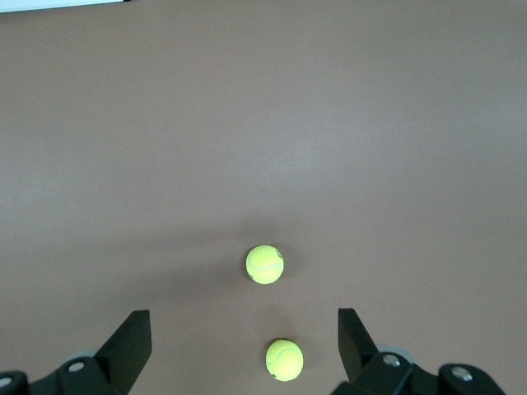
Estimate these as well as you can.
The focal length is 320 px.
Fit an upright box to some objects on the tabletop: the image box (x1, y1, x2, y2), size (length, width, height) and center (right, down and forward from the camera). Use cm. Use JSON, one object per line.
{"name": "yellow tennis ball", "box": [246, 245, 284, 284], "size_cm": [6.1, 6.0, 6.2], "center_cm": [0.4, 11.5, 56.7]}
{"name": "yellow tennis ball", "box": [266, 340, 303, 382], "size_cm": [6.2, 5.6, 6.3], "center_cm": [3.6, 28.7, 57.3]}

